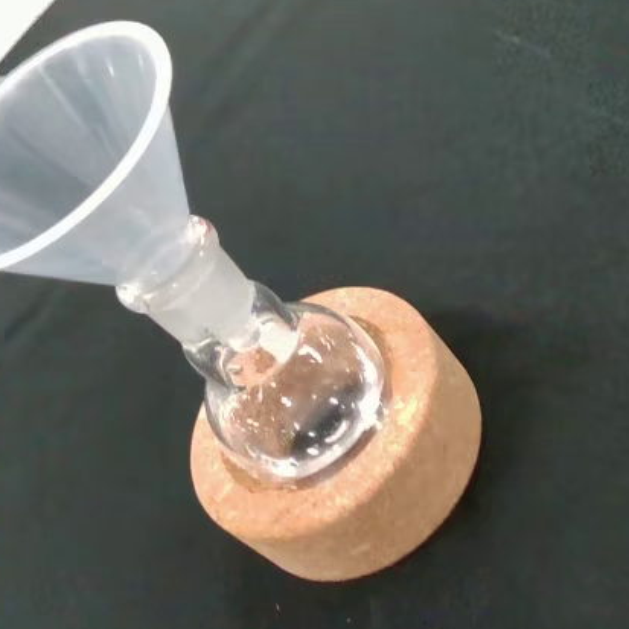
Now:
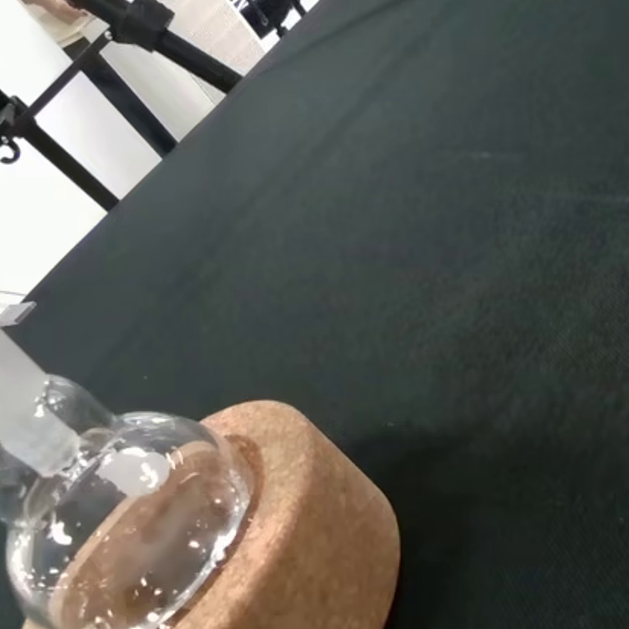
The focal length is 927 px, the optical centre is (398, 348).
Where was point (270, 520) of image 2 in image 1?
[410, 397]
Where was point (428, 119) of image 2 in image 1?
out of view
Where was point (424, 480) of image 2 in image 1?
[491, 357]
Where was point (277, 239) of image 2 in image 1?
[300, 80]
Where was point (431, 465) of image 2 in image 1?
[496, 345]
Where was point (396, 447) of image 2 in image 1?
[462, 323]
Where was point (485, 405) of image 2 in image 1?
[538, 302]
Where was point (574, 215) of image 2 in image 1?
[608, 137]
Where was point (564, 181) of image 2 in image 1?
[596, 97]
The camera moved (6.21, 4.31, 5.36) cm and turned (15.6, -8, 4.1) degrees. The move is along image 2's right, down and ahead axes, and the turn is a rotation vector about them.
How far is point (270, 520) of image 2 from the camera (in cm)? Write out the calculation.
Match in image 1: (410, 397)
Lens distortion: small
Corrected for the turn = (410, 397) rotated by (-15.6, 8, -4.1) degrees = (559, 657)
Disparity in x = 559 - 270 = 289 px
Pixels from centre = 559 - 398 = 161 px
Depth = (focal length · move right - pixels from centre · move ahead) / disparity = (927 · 6.21 - 161 · 5.36) / 289 = (5756.67 - 862.96) / 289 = 4893.71 / 289 = 16.9 cm
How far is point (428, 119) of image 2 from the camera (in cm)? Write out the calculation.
Match in image 1: out of view, so can't triangulate
Depth by eye ≈ 37.8 cm
